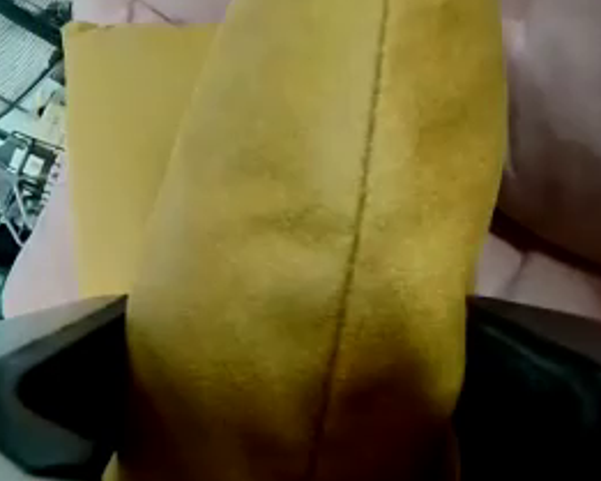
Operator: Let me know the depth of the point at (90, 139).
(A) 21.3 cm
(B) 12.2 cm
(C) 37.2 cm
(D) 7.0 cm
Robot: A
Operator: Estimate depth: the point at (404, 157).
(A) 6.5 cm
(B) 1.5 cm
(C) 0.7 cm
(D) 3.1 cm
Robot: A
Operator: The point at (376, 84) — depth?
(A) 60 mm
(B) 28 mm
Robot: A
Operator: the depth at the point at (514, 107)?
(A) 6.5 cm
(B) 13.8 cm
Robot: B
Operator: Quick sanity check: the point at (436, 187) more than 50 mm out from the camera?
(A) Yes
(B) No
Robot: A
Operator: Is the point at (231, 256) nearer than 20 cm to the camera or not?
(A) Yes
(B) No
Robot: A
